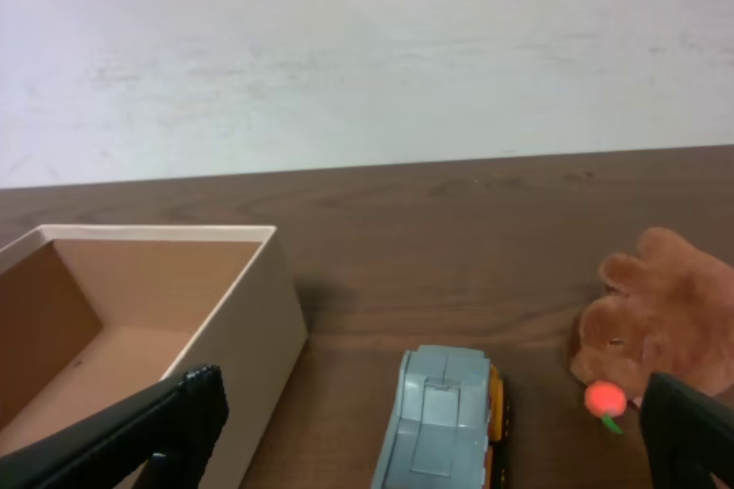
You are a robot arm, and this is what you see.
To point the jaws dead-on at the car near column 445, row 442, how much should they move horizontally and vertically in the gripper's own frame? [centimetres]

The in-plane displacement from the gripper axis to the car near column 445, row 442 amounts to 0.8cm right and 9.2cm down.

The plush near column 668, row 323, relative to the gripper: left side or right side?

My answer: right.

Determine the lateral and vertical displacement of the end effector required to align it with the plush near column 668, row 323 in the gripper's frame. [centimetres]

It's 13.4cm right and 7.3cm down in the gripper's frame.

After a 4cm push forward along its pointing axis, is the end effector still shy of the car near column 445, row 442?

Yep

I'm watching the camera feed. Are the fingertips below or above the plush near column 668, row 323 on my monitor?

The fingertips appear below the plush near column 668, row 323 in the picture.

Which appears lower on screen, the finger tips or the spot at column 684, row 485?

In the image, the spot at column 684, row 485 appears lower than the finger tips.

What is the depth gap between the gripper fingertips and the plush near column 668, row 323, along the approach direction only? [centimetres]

Approx. 13.4cm.

